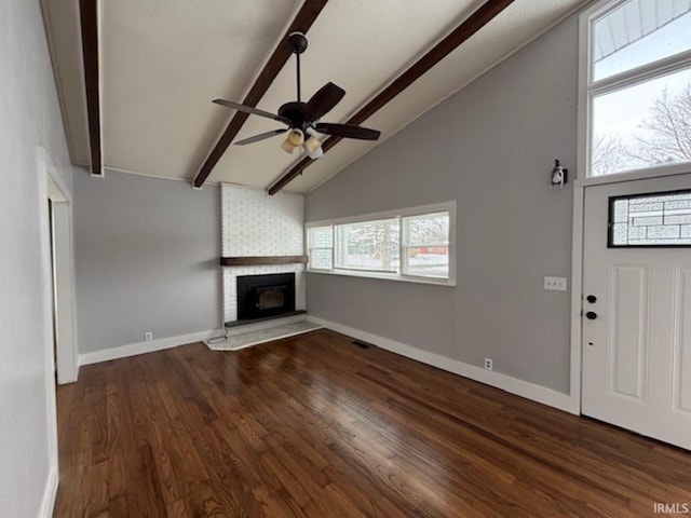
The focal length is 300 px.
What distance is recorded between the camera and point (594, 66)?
2.52 meters

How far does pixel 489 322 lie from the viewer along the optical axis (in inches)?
126

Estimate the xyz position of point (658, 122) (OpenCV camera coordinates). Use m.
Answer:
(2.39, -1.04, 2.26)

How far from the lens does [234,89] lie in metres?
2.92

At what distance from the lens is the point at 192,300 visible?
4.69 metres

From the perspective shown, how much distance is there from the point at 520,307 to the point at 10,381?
3.55 m

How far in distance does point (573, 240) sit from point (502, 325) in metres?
1.06

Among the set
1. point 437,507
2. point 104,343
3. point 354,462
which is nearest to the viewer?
point 437,507

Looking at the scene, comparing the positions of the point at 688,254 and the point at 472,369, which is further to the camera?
the point at 472,369

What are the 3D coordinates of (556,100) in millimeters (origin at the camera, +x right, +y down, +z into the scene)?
(1913, -1433, 2680)

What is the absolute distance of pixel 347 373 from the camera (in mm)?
3512

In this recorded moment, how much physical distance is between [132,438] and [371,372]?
2336 millimetres

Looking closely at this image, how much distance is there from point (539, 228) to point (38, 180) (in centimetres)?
376

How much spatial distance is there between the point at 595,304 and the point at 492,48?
2.56m

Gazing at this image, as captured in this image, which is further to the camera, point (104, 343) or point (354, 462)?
point (104, 343)

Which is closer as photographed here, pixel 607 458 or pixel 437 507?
pixel 437 507

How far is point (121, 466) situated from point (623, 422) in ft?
12.6

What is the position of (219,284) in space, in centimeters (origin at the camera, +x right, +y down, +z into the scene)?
(-211, 43, 496)

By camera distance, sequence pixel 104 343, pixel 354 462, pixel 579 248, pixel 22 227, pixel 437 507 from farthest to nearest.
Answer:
pixel 104 343
pixel 579 248
pixel 354 462
pixel 437 507
pixel 22 227

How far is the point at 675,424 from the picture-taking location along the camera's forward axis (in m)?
2.19

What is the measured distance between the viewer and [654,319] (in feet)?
7.44

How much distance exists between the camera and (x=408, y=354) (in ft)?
13.1

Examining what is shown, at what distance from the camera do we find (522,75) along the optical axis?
9.46 ft
